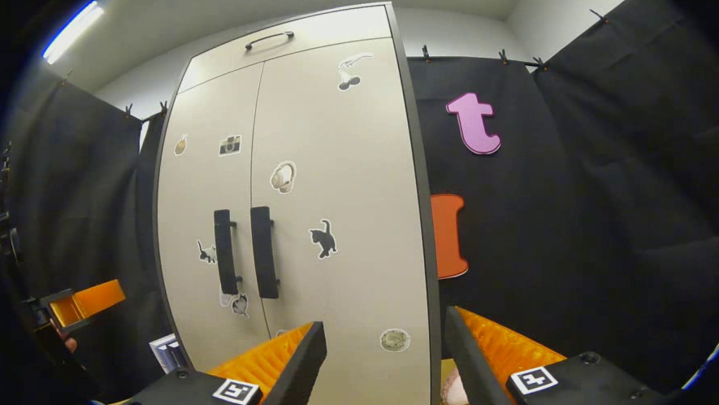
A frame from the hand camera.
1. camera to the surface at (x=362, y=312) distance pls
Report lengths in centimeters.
~32.6cm
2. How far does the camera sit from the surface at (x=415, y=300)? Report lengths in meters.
~0.321m
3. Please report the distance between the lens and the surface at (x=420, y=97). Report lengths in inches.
~34.8in
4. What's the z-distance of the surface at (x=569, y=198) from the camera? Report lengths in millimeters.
~709mm
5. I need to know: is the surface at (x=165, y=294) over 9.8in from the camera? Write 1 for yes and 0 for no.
1
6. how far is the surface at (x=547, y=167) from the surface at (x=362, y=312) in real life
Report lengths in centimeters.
~85.1cm
